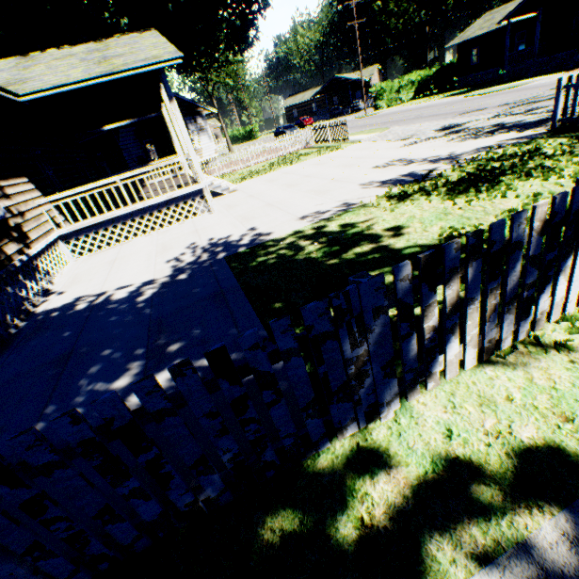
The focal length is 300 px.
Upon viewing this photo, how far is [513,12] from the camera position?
2512 centimetres

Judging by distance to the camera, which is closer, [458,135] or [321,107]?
[458,135]

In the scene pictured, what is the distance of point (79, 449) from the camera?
156 centimetres

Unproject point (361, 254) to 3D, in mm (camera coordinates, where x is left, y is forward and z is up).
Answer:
(-1208, 5043, 584)

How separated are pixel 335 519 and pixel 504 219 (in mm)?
2249

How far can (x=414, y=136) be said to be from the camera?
1384 centimetres

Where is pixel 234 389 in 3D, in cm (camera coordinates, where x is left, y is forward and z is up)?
(32, 177, -58)

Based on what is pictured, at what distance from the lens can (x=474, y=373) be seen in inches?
102

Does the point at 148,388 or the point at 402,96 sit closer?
the point at 148,388

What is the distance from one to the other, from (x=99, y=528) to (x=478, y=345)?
10.8 feet

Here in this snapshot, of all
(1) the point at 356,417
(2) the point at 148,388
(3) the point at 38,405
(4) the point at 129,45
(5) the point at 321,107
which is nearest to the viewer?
(2) the point at 148,388

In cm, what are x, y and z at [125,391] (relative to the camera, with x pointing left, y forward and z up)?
(195, 357, -121)

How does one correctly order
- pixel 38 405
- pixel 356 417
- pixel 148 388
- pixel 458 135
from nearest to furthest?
pixel 148 388 → pixel 356 417 → pixel 38 405 → pixel 458 135

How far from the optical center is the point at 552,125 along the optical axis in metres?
8.59

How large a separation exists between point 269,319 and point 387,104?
140ft

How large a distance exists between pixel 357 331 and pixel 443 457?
1094mm

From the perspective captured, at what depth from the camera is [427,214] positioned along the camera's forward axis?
19.0 feet

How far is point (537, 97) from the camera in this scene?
14560mm

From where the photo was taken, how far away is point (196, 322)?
4.52 m

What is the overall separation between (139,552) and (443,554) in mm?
1940

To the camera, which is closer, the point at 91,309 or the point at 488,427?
the point at 488,427

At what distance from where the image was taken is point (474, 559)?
164 centimetres

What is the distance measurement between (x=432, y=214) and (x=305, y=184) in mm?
6348
